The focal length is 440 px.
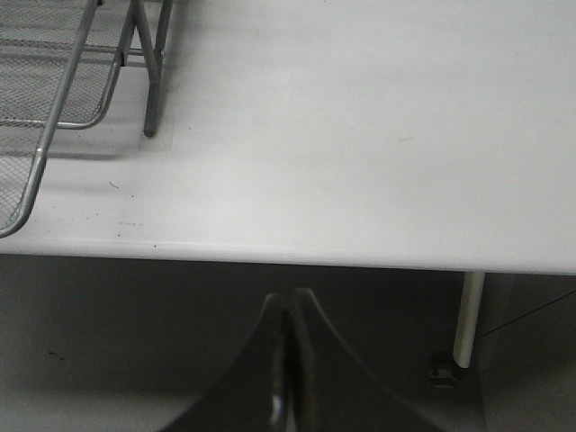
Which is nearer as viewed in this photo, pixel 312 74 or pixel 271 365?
pixel 271 365

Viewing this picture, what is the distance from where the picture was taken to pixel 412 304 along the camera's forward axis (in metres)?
0.93

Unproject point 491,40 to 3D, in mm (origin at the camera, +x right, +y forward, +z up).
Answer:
(229, 496, 183)

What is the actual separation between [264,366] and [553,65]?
1.743ft

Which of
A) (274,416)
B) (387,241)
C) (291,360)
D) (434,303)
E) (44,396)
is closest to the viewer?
(274,416)

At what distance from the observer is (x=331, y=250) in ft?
1.23

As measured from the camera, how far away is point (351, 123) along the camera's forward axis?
43.5 cm

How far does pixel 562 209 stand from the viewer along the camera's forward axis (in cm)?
40.2

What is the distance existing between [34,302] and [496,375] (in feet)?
3.41

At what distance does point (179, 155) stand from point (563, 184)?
0.36 meters

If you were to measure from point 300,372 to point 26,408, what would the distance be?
1.20 metres

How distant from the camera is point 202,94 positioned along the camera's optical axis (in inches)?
17.47

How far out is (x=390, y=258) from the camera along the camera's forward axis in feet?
1.23

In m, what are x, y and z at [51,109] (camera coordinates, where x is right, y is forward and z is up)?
(-0.150, 0.288, 0.062)

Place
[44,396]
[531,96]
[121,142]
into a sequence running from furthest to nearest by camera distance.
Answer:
[44,396]
[531,96]
[121,142]

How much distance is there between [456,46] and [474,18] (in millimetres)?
53

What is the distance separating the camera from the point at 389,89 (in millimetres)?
457

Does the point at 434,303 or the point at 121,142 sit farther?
the point at 434,303

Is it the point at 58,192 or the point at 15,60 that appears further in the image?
the point at 15,60

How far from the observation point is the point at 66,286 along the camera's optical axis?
1022mm

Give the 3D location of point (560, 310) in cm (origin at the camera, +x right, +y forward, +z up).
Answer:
(36.5, 59.3, -14.0)

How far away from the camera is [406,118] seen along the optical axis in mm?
441

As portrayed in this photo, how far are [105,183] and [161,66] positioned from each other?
13.6 cm
